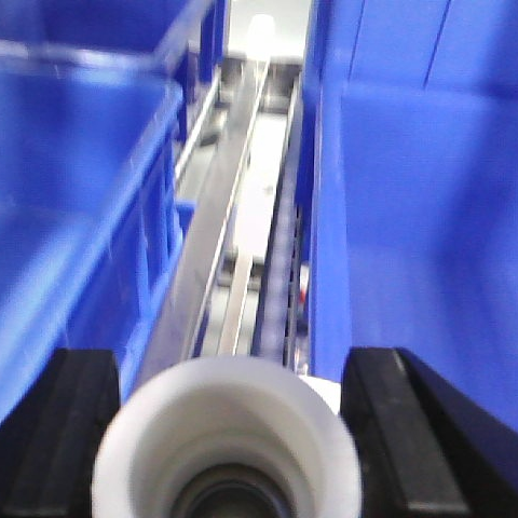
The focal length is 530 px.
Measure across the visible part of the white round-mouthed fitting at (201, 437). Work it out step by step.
Real size ≈ 4.1 cm
Edges: (104, 437), (351, 437)
Apparent size = 351 - 104 = 247 px
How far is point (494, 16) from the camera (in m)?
0.456
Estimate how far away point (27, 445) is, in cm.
8.1
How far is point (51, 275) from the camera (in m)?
0.510
